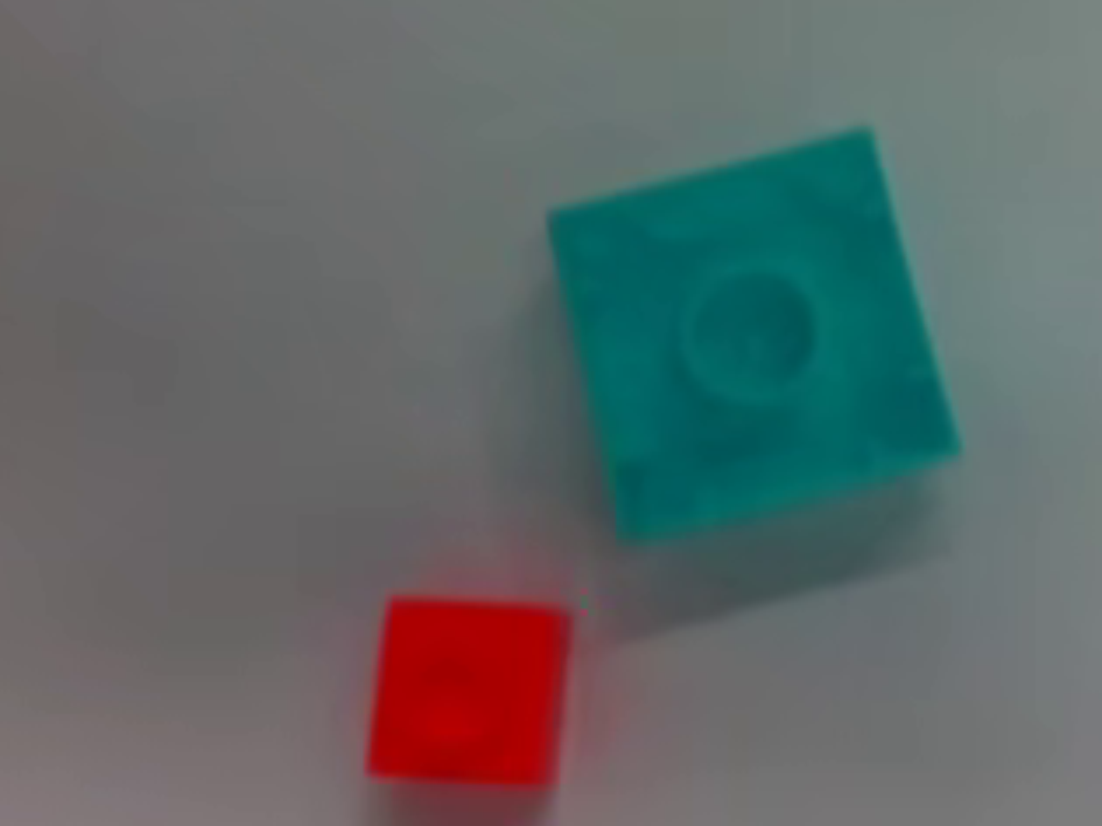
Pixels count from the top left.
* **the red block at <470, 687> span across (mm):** 18
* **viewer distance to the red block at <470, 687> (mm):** 200
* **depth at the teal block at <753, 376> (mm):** 204
